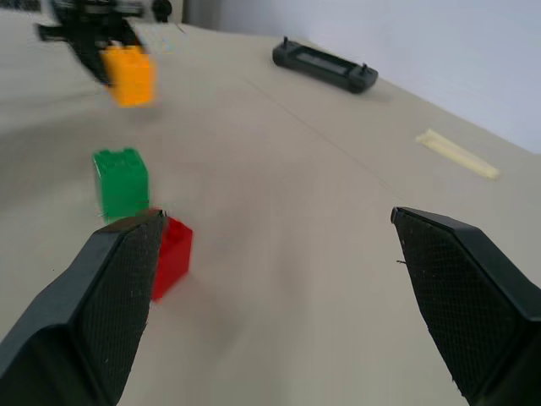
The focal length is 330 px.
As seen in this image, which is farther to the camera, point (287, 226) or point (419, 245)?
point (287, 226)

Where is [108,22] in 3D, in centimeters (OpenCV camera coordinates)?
(-14.6, -16.5, 30.4)

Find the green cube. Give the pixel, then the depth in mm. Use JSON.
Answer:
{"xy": [121, 181], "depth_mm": 223}

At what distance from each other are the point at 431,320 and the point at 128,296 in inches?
2.81

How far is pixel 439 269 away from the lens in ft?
0.255

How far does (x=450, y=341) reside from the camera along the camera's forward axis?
0.073 m

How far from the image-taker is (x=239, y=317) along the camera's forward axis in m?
0.198

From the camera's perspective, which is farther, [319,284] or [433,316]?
[319,284]

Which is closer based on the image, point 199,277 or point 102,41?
point 199,277

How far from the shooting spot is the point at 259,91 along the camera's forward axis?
51.8 centimetres

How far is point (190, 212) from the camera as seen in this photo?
262 mm

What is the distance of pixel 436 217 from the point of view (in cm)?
8.5

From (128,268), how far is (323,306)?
0.546ft

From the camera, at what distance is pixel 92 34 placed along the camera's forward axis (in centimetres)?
29.4

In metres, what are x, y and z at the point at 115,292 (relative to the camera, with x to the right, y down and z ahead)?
(-0.031, 0.018, 0.067)

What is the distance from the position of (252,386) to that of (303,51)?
0.649 m

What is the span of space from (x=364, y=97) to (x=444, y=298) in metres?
0.609

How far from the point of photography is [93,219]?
236mm
